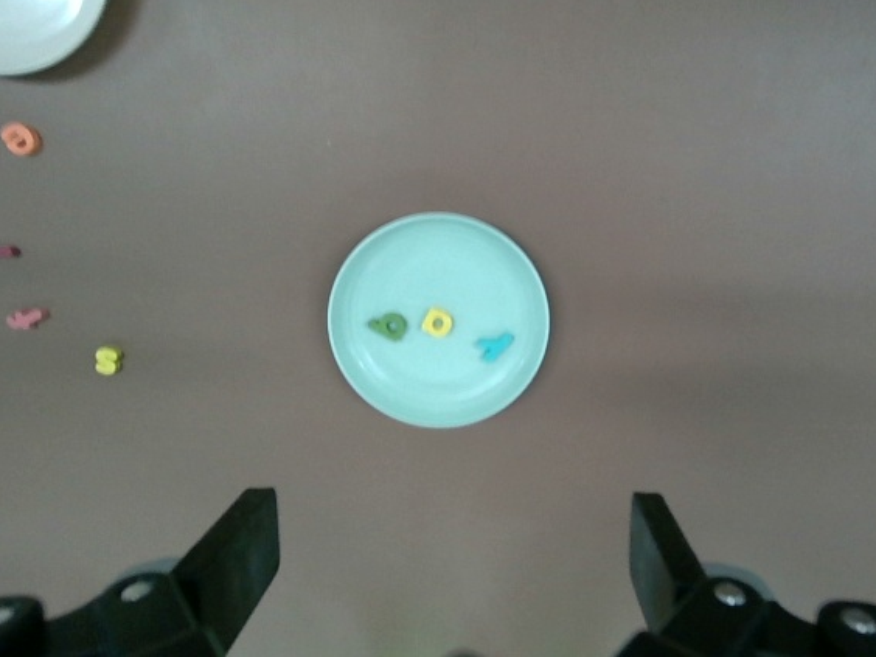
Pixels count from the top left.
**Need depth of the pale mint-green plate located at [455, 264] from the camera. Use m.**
It's 0.545 metres away.

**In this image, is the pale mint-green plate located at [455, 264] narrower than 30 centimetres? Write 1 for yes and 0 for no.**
1

